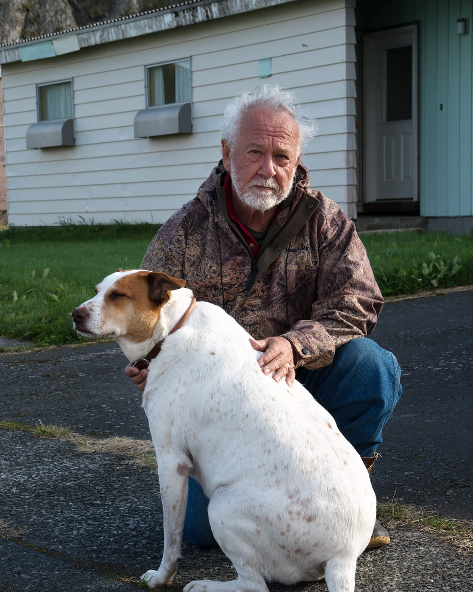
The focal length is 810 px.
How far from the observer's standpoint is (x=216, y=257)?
3.23 meters

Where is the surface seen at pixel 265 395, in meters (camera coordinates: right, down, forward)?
(0.09, 0.31, 2.56)

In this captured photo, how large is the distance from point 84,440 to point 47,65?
1244 cm

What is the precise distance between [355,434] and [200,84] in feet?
34.7

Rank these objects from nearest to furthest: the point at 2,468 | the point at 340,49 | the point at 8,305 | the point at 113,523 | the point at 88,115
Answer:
the point at 113,523
the point at 2,468
the point at 8,305
the point at 340,49
the point at 88,115

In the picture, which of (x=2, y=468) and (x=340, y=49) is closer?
(x=2, y=468)

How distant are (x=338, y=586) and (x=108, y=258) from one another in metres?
7.85

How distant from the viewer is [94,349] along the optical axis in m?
6.36

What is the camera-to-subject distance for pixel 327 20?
36.3ft

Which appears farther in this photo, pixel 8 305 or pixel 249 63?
pixel 249 63

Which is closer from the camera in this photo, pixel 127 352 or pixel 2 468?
pixel 127 352

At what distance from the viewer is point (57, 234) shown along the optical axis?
46.6 feet

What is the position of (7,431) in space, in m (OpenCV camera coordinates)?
(-1.22, 0.72, 4.29)

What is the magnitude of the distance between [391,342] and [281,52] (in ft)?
22.3

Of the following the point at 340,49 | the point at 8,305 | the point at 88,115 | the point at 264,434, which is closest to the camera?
the point at 264,434

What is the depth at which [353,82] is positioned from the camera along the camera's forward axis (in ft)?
36.0

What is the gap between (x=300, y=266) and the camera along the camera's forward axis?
3176 mm

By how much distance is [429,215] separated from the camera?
11.7 metres

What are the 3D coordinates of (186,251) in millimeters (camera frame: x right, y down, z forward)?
(-200, -179, 3276)

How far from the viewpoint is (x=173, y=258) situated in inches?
129

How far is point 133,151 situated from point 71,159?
161cm

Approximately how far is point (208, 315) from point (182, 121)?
10.6 meters

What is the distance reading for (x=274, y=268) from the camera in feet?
10.4
